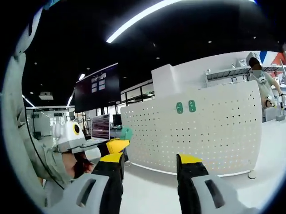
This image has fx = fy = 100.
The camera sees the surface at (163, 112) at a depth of 40.2 centimetres.
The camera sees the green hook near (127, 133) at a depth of 19.9 centimetres.
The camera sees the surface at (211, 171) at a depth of 24.8 centimetres.
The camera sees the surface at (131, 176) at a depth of 39.6 centimetres.
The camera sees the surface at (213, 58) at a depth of 199.6 centimetres.
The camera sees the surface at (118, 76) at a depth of 73.0 centimetres.
